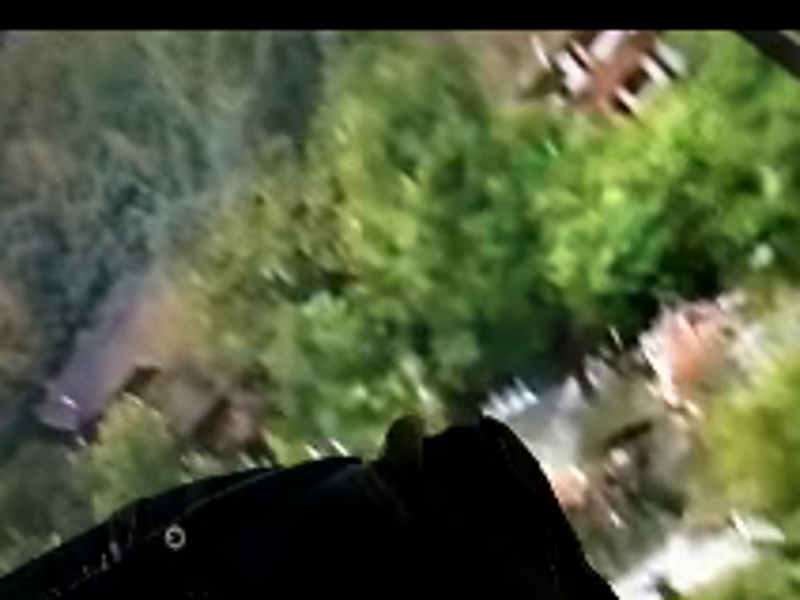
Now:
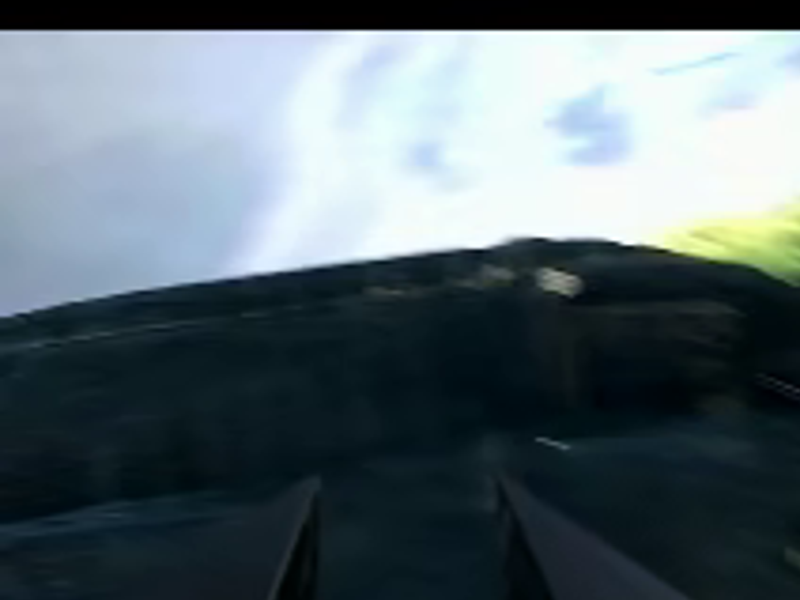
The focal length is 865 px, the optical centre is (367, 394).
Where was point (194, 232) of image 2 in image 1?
out of view
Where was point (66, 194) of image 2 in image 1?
out of view
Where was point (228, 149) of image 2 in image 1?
out of view
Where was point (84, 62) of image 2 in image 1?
out of view
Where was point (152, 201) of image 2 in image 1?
out of view
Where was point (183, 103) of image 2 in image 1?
out of view
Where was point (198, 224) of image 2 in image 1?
out of view
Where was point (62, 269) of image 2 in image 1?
out of view
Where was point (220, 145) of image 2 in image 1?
out of view
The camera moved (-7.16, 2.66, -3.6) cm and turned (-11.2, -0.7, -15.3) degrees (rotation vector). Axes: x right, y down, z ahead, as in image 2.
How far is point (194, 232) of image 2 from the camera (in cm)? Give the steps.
Match in image 1: out of view, so can't triangulate
Estimated depth ≈ 32.4 cm
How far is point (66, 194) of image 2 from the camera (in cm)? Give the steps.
Match in image 1: out of view, so can't triangulate
Estimated depth ≈ 33.9 cm
